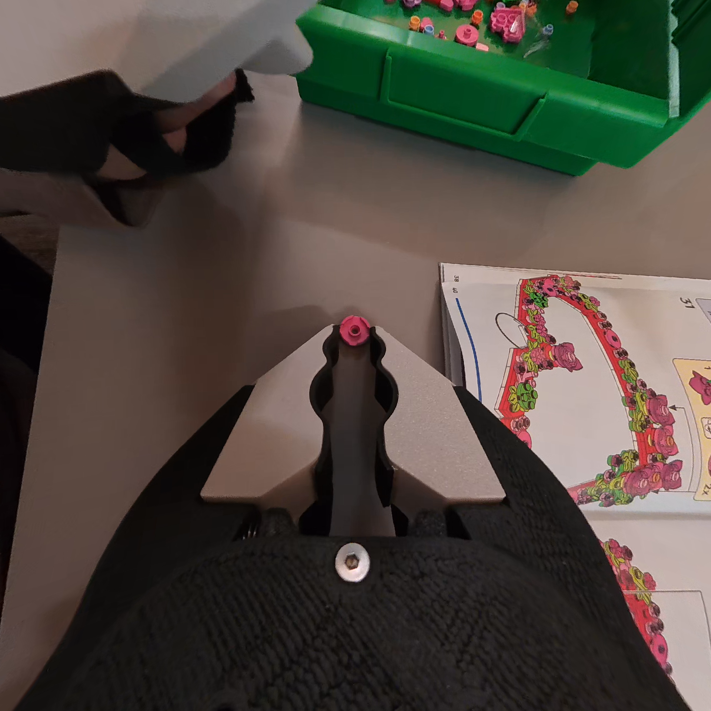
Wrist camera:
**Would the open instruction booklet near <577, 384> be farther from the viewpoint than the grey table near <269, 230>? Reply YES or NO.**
NO

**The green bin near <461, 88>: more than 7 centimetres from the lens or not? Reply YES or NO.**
YES

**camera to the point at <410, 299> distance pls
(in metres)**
About 0.164 metres.

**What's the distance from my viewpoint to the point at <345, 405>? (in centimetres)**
I'd say 14.8 centimetres.

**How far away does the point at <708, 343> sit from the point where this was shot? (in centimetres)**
It's about 15.7 centimetres away.

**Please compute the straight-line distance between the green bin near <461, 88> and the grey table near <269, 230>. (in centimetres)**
11.9 centimetres or so.

